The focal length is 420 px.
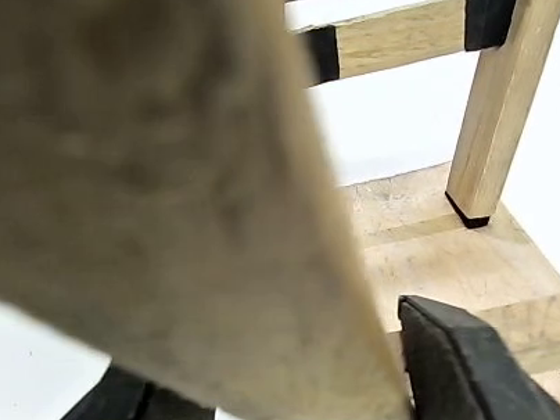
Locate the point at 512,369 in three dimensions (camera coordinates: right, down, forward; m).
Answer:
(0.035, 0.024, 0.058)

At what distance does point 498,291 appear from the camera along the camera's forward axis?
23.1cm

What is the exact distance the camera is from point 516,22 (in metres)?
0.219

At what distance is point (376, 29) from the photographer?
217 millimetres

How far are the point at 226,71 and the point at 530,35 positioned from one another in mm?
232

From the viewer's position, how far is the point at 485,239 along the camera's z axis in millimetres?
272

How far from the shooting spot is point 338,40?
0.216 meters

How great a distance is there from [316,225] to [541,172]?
330 mm

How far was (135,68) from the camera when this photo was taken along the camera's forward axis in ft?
0.120

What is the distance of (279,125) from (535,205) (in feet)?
1.001

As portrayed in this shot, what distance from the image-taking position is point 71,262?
0.148 feet

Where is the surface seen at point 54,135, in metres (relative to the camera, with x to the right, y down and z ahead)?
(-0.018, -0.006, 0.038)

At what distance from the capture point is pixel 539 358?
8.6 cm

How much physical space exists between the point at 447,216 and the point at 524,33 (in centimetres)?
11.8

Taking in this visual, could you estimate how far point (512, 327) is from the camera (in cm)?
8.6

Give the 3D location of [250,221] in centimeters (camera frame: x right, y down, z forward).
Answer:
(-0.3, 0.1, 4.5)

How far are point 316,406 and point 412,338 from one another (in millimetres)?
25

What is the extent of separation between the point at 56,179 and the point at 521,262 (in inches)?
10.87

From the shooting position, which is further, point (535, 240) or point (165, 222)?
point (535, 240)

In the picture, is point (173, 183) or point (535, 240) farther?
point (535, 240)
